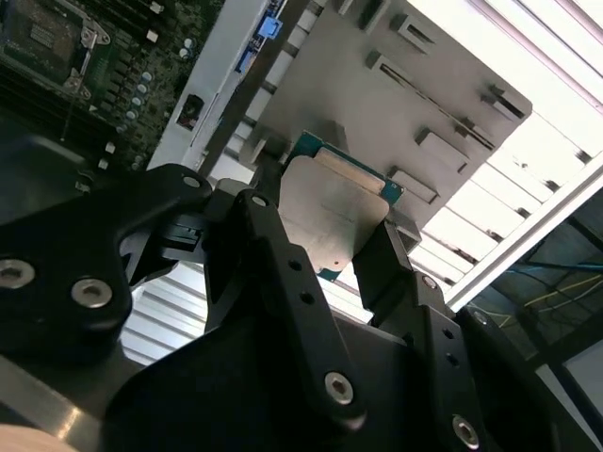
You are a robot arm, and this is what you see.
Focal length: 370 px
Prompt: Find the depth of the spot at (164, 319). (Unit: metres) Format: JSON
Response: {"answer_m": 0.516}

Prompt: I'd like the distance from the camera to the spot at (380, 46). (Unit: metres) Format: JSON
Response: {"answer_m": 0.332}

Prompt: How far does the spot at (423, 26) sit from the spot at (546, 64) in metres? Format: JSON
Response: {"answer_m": 0.132}

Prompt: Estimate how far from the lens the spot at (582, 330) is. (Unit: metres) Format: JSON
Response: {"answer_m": 1.584}

